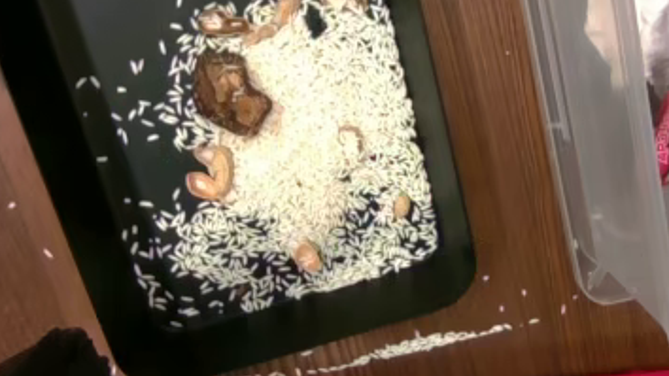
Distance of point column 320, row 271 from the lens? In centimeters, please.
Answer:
35.4
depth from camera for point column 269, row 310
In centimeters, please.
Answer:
35.9
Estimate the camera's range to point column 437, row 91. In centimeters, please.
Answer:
32.4
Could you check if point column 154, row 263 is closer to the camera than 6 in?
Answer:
no
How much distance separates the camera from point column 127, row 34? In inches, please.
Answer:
12.3
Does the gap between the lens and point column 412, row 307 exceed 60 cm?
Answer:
no
